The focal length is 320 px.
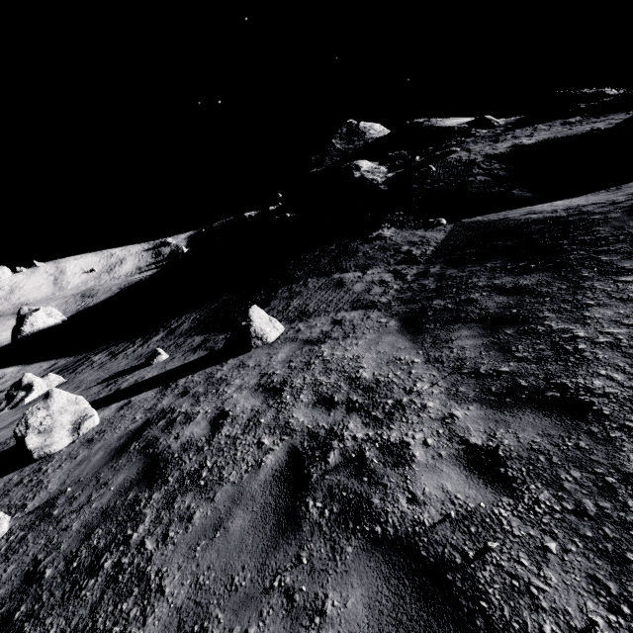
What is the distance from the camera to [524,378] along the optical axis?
3.72 m

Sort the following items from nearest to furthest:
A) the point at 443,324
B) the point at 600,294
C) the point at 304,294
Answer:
the point at 600,294 < the point at 443,324 < the point at 304,294

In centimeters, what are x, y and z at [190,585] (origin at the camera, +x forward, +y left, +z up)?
(277, 110, -235)

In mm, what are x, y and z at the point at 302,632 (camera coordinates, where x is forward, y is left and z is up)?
(2166, 98, -2163)

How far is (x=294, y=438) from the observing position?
4180mm

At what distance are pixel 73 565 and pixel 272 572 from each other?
252cm

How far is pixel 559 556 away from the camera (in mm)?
2068

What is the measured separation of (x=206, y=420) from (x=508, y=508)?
4634 millimetres

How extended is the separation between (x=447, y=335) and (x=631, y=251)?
11.5ft

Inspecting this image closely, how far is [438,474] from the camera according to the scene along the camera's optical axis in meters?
2.95

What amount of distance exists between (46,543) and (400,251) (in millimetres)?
12942

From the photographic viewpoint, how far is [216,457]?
4.36 metres

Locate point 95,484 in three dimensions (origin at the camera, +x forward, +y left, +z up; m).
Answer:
(4.90, 3.42, -2.59)

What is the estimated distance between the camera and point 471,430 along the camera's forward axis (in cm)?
333

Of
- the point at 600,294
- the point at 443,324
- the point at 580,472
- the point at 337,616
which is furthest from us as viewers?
the point at 443,324

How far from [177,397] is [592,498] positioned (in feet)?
23.6

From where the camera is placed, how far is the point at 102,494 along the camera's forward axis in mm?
4574

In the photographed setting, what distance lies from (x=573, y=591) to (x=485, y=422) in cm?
159

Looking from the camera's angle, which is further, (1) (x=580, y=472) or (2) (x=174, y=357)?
(2) (x=174, y=357)

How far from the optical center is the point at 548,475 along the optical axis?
2596mm

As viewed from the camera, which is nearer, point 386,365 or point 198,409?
point 386,365

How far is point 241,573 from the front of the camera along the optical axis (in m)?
2.70

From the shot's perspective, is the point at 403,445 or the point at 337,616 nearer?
the point at 337,616
